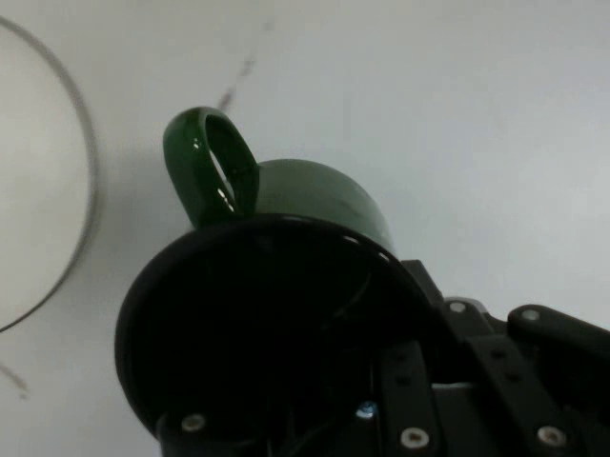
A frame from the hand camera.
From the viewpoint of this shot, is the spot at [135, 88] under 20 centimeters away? No.
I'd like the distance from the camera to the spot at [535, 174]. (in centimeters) 31.7 centimeters.
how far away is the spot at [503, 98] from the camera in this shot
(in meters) 0.317 meters.
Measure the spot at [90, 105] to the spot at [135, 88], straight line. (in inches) 1.1 inches.
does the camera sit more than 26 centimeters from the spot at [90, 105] Yes.
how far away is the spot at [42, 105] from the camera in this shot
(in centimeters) 33.3 centimeters.
